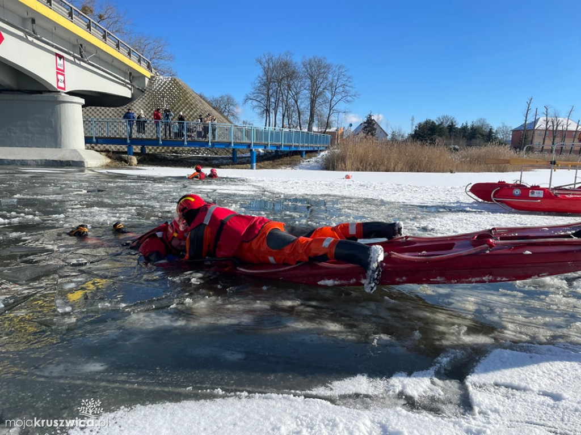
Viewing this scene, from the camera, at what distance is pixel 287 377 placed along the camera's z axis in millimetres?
2154

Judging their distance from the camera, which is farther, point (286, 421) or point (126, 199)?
point (126, 199)

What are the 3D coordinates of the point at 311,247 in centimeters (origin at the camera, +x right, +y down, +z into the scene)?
(17, 25, 321)

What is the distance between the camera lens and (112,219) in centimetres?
643

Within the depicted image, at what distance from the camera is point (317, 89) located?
161 feet

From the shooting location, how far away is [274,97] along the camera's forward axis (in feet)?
162

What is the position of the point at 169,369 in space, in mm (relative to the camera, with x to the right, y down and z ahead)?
(-673, 847, 2219)

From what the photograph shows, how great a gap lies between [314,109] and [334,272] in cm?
4867

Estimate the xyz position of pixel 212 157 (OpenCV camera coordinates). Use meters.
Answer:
(-4.81, -3.69, 24.50)

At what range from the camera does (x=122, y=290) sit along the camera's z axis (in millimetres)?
3426

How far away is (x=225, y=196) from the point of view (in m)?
9.36

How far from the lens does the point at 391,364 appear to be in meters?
2.30

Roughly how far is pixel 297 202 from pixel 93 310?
612 centimetres

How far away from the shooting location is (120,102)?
89.0 ft

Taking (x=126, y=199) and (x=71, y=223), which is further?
(x=126, y=199)

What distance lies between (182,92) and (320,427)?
2904cm

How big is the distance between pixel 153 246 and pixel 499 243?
127 inches

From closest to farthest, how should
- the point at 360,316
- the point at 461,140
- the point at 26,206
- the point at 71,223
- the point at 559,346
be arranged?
1. the point at 559,346
2. the point at 360,316
3. the point at 71,223
4. the point at 26,206
5. the point at 461,140

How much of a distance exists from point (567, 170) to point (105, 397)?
103 feet

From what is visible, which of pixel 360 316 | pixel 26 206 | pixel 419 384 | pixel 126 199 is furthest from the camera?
pixel 126 199

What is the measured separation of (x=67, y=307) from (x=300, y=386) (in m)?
2.00

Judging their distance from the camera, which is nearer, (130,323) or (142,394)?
(142,394)

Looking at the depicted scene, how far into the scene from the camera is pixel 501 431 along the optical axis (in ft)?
5.54
